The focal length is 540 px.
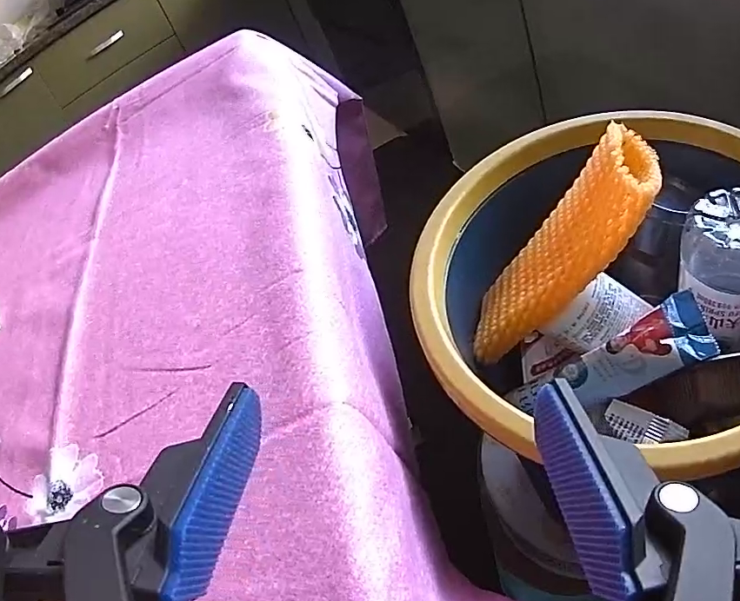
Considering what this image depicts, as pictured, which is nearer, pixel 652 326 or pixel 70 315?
pixel 652 326

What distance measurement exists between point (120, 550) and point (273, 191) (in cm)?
23.9

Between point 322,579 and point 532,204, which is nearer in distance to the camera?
point 322,579

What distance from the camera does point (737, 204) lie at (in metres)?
0.228

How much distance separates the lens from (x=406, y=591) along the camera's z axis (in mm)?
146

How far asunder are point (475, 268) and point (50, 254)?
302 mm

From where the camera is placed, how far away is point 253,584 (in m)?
0.148

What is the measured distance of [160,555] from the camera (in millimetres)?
70

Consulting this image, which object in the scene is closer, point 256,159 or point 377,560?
point 377,560

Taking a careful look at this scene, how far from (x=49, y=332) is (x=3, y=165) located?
1.746m

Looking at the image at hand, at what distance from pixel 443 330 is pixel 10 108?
185.9cm

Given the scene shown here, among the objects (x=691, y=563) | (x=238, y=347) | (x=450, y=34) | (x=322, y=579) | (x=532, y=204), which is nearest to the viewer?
(x=691, y=563)

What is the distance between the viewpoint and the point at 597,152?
23.5 cm

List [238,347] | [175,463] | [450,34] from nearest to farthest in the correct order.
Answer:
[175,463], [238,347], [450,34]

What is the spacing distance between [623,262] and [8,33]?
2.176 metres

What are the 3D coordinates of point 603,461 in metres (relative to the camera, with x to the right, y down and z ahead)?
(0.040, 0.029, 0.084)

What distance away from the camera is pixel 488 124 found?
0.993 m

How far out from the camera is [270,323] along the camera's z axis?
0.717ft

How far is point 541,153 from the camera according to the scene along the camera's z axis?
311 mm

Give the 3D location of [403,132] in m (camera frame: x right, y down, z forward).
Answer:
(0.099, -0.500, 1.544)

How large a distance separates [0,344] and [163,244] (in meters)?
0.144

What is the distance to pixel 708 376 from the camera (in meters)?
0.228

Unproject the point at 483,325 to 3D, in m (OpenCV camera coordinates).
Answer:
(0.062, 0.014, 0.293)
